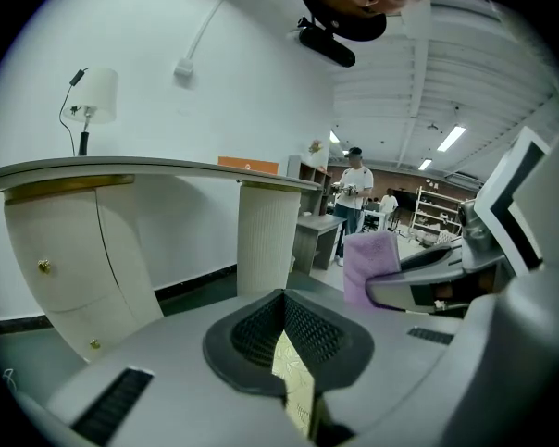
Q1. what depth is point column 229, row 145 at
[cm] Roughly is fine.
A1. approx. 81 cm

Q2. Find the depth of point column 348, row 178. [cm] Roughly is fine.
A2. approx. 185 cm

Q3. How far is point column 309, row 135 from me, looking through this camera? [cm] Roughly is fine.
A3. approx. 144 cm

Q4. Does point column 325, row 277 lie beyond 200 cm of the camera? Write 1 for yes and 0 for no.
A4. 0

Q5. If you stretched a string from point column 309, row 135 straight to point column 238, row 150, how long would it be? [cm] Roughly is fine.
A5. approx. 99 cm

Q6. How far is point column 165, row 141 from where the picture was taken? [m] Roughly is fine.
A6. approx. 0.53 m

